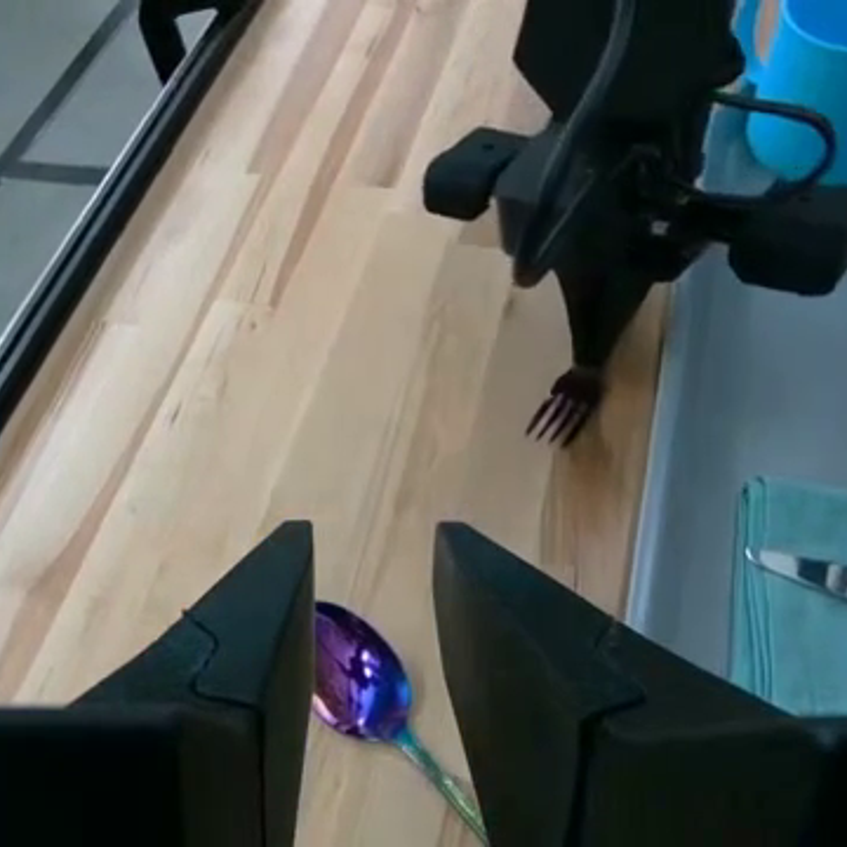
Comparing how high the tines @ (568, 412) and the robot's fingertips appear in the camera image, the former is higher.
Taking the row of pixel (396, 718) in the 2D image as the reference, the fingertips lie above it.
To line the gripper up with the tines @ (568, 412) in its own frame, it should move 12 cm right and 7 cm down.
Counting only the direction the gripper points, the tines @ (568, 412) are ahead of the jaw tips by 27 cm.
